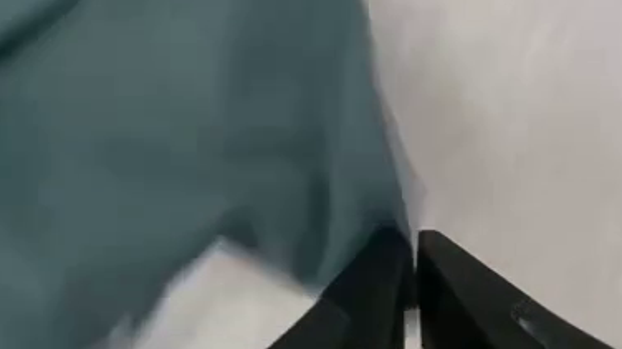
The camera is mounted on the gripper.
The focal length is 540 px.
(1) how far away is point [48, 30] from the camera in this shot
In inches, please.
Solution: 7.3 inches
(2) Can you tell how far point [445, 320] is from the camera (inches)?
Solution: 3.1 inches
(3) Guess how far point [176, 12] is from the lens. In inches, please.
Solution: 6.9 inches
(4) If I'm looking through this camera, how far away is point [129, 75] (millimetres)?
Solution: 181 millimetres
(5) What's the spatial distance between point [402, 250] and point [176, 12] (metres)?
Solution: 0.120 metres
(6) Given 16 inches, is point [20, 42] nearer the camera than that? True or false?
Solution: True
